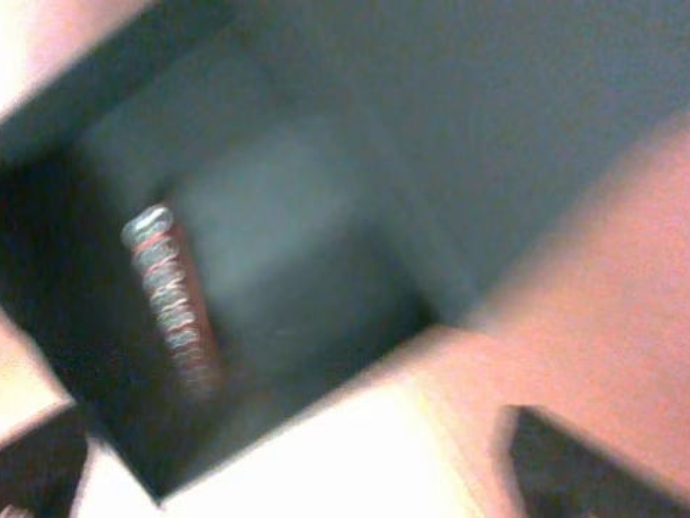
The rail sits 27.0 cm from the camera.
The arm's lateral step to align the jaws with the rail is 7.1 cm to the left.
